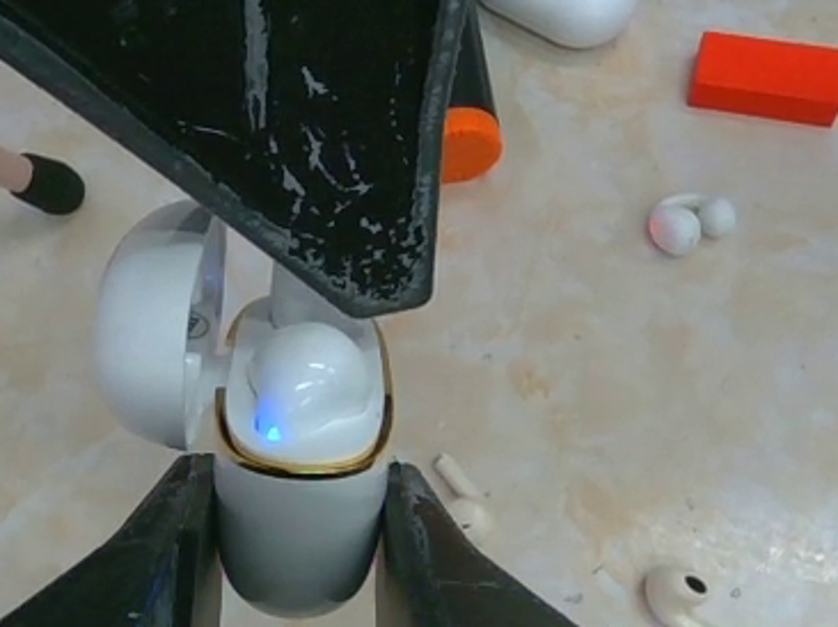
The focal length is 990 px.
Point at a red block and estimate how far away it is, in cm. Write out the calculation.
Location: (761, 76)
Edge pixels: (763, 115), (774, 40)
Size in the image = √((774 − 763)² + (115 − 40)²) = 76 px
Actual size ≈ 2.7 cm
Depth = focal length × actual size / size in the image = 990 × 2.7 / 76 = 35.2 cm
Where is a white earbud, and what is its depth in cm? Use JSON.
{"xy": [674, 589], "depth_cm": 27.8}
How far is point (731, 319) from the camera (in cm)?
32.5
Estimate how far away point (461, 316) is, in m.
0.339
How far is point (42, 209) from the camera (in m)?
0.384
